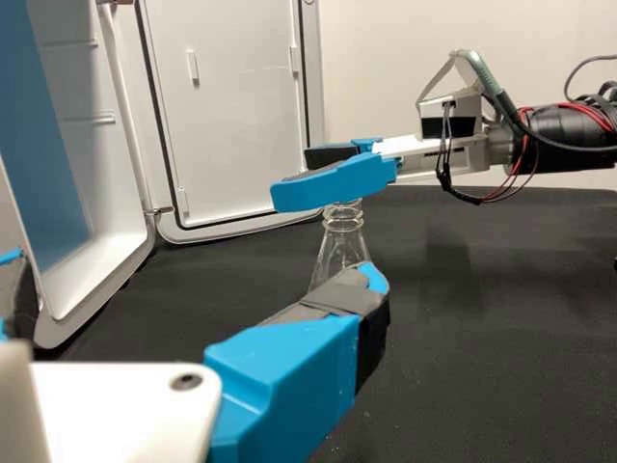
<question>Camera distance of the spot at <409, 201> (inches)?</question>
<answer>29.7 inches</answer>
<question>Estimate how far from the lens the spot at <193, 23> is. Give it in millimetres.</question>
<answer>541 millimetres</answer>
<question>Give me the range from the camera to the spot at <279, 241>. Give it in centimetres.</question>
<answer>62.1 centimetres</answer>
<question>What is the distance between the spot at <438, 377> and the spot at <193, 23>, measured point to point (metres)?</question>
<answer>0.489 metres</answer>
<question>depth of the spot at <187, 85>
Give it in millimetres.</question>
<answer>559 millimetres</answer>
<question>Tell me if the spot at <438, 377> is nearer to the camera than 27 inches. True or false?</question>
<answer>true</answer>
